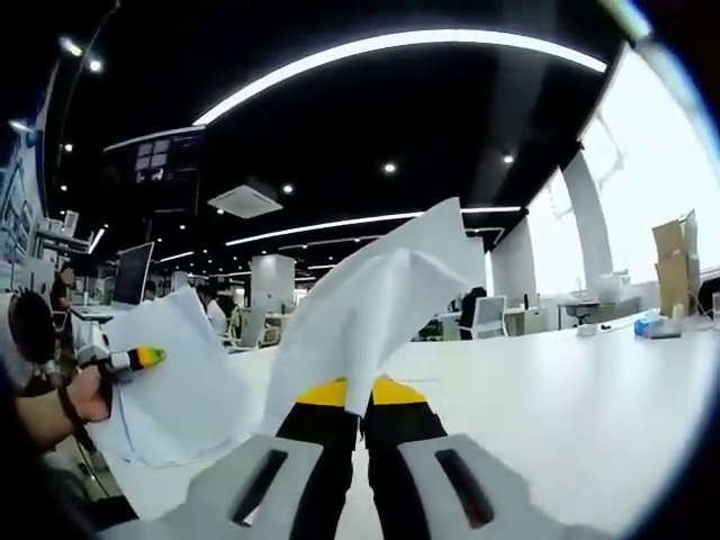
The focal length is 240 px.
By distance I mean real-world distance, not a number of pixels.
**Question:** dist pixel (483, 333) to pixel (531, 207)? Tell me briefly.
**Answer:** They're about 2.97 meters apart.

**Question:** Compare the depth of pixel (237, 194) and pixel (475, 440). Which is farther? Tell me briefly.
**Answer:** Pixel (237, 194), by depth.

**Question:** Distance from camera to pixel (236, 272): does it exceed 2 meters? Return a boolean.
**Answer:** True

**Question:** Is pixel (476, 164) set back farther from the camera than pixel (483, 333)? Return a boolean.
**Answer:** True

